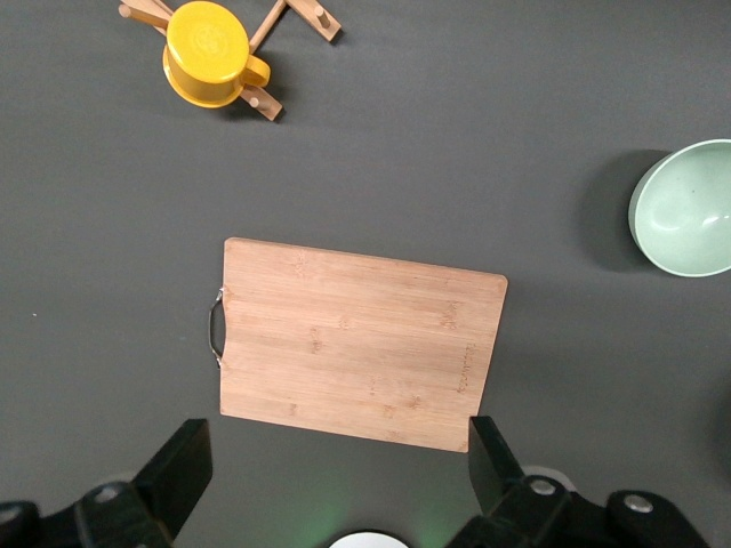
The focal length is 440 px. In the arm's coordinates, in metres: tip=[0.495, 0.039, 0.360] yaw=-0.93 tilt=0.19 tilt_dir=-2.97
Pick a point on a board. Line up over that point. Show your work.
Board: at (346, 343)
Where the gripper would land: (386, 253)
Gap right in the picture ≈ -0.049 m
Gap up in the picture ≈ -0.109 m
Picture right, in the arm's axes = (cos(yaw), sin(yaw)) = (cos(-0.93), sin(-0.93)) = (0.598, -0.802)
Picture up, in the arm's axes = (-sin(yaw), cos(yaw)) = (0.802, 0.598)
Move = gap right × picture right + gap up × picture up = -0.049 × (0.598, -0.802) + (-0.109) × (0.802, 0.598) = (-0.117, -0.026) m
Target = tip + move = (0.495, 0.039) + (-0.117, -0.026) = (0.378, 0.013) m
Distance to move = √((-0.117)² + (-0.026)²) = 0.120 m
Lined up before the move (within 0.02 m)? 0.120 ≥ 0.02, so no
